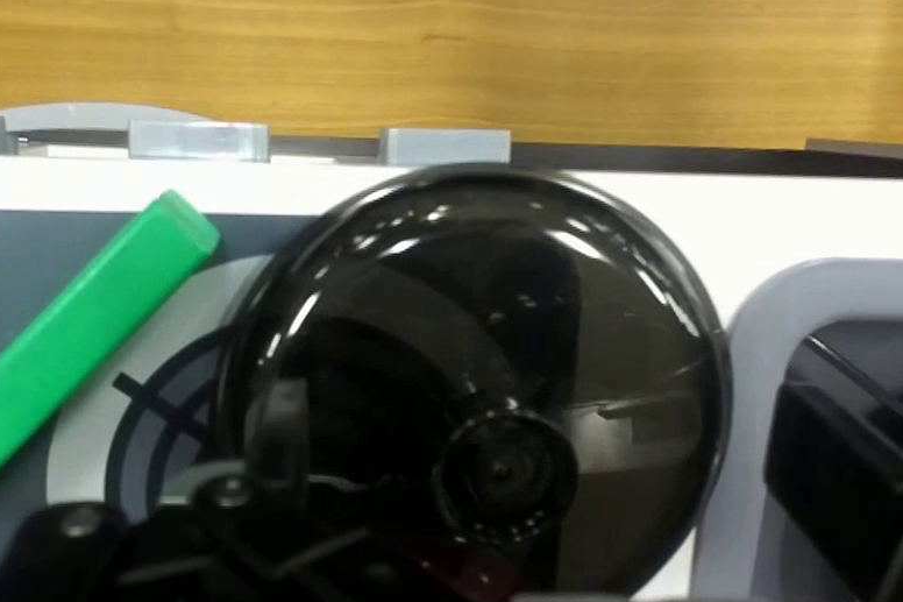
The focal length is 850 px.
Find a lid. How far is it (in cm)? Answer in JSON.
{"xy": [474, 373], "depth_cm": 19.2}
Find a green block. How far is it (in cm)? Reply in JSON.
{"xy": [164, 245], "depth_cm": 16.9}
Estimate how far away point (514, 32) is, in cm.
69.5
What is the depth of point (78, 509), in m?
0.108
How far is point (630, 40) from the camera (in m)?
0.704
